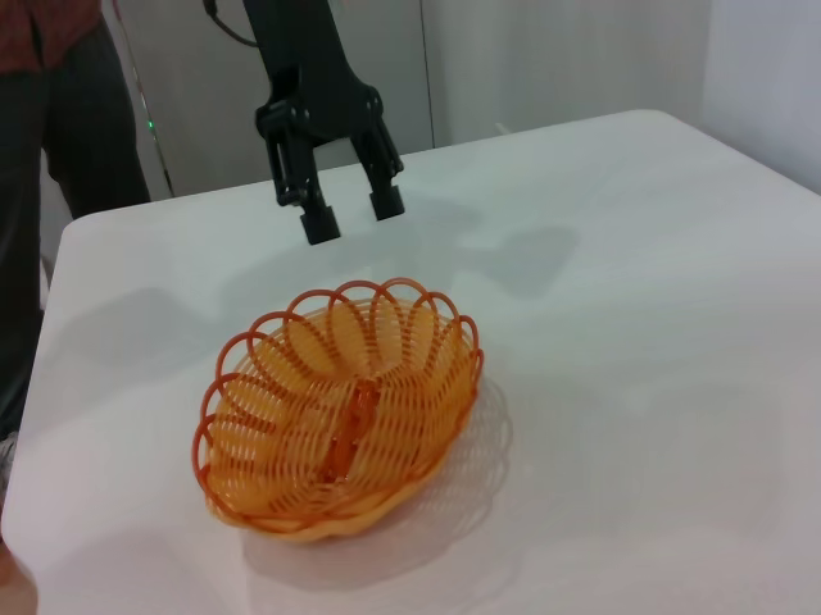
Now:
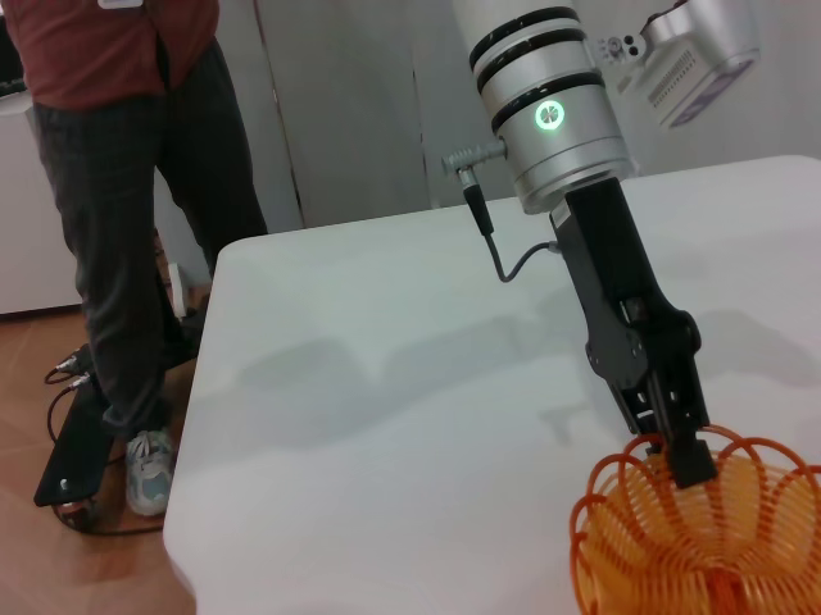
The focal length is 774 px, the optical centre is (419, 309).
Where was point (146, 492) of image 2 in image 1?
hidden
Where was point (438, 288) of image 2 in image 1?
[302, 253]
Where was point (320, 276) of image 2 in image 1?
[176, 247]
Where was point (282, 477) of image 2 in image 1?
[136, 455]
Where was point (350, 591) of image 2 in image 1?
[210, 562]
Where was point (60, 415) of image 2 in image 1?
out of view
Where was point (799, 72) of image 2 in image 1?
[648, 30]
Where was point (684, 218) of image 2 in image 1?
[543, 173]
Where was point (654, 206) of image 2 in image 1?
[515, 163]
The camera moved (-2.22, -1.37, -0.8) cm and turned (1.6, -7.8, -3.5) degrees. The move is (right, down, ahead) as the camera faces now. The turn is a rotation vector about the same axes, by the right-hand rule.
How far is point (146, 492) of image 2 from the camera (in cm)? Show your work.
Match in image 1: hidden, so can't triangulate
Depth by eye ≈ 148.9 cm
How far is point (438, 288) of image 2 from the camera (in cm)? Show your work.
Match in image 1: (302, 253)
Lens distortion: small
Without the rotation = (302, 253) rotated by (-1.6, 7.8, 3.5) degrees = (411, 271)
Parallax in x = 411 - 438 = -27 px
Pixels from centre = 411 - 419 = -8 px
Depth = (focal length * move right - pixels from centre * move ahead) / parallax = (774 * (-2.22) - (-8) * (-0.8)) / (-27) = (-1718.28 - 6.4) / (-27) = -1724.68 / (-27) = 63.9 cm
